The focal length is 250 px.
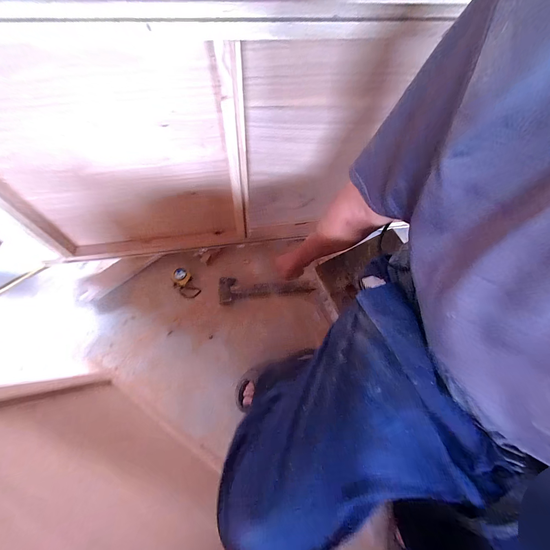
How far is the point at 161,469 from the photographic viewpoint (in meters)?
0.595

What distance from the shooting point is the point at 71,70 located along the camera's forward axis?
0.370m

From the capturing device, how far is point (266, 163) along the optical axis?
59.9 cm

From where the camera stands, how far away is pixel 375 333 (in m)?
0.326

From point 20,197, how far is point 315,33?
0.680m

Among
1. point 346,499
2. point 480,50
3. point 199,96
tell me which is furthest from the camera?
point 199,96

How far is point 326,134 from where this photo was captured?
55.6 centimetres

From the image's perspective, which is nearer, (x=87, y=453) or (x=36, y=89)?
(x=36, y=89)

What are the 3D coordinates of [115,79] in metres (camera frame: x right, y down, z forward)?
(-0.254, -0.311, 0.392)

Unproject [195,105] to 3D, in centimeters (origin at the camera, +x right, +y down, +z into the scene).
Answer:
(-14.8, -31.4, 45.8)

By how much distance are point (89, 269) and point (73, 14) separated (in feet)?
2.277

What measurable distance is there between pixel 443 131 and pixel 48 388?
29.46 inches

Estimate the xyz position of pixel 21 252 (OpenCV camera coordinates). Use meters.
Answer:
(-0.783, -0.070, 0.761)

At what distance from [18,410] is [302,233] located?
30.41 inches

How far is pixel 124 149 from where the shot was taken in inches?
19.83

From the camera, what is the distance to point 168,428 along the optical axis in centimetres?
66.1

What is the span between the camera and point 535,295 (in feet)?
0.585

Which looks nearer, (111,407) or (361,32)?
(361,32)

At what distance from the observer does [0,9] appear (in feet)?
0.981

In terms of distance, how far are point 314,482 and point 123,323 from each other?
721 millimetres

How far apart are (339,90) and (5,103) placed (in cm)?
57.3

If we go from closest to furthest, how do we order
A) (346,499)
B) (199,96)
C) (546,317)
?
1. (546,317)
2. (346,499)
3. (199,96)

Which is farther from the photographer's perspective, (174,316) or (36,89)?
(174,316)
